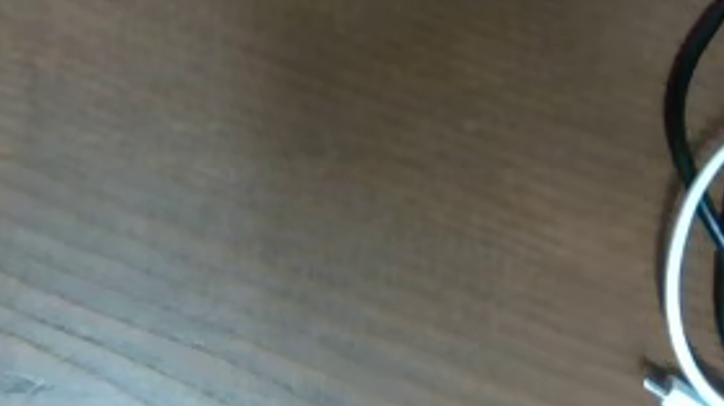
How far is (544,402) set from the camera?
228mm

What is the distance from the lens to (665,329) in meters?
0.233

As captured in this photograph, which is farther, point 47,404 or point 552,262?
point 552,262

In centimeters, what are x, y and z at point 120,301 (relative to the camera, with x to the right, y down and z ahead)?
(-6.3, 2.5, 21.1)

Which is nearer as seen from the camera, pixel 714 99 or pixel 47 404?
pixel 47 404

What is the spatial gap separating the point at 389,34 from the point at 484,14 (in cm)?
2.5

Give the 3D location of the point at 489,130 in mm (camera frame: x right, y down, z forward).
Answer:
(32, -18, 226)

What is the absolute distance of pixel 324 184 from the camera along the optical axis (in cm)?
21.9

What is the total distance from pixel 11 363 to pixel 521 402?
0.135 m

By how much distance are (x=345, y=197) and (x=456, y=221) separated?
0.030m

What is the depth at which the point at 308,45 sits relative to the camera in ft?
0.718

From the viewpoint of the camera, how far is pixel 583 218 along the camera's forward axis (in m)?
0.230

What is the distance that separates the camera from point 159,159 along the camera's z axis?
0.698 feet

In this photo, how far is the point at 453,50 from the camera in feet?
0.737

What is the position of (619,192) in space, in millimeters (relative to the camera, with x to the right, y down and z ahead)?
(65, -2, 231)

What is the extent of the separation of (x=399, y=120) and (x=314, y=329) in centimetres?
5.8

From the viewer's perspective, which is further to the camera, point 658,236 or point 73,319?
point 658,236

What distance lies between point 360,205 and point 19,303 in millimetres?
92

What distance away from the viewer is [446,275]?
0.735 feet

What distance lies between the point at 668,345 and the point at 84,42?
17.1 centimetres

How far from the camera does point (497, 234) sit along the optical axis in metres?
0.226
